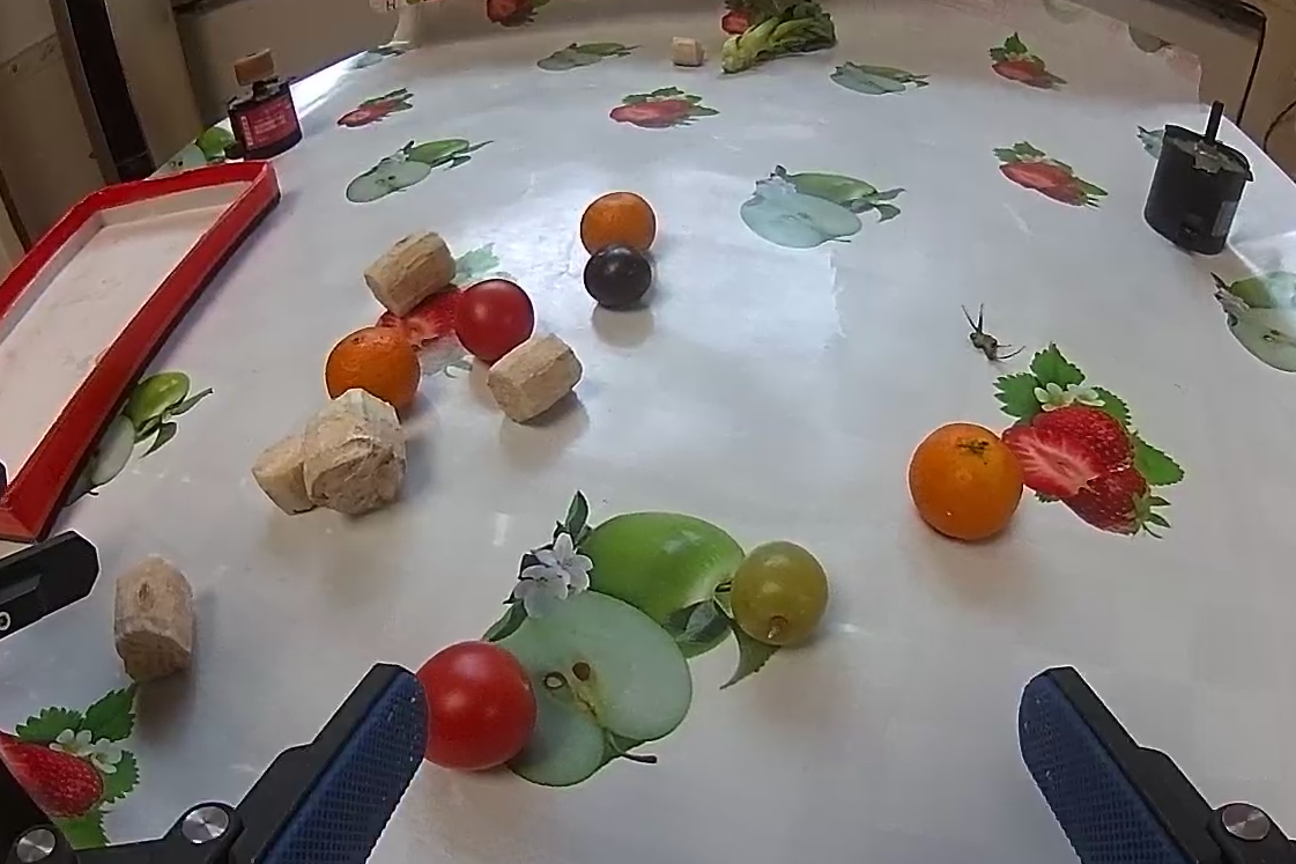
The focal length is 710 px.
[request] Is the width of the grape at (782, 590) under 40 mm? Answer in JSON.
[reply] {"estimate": true}
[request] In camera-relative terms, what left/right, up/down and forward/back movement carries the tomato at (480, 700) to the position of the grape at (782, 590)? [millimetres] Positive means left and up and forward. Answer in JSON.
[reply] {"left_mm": -70, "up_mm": 22, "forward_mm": 28}
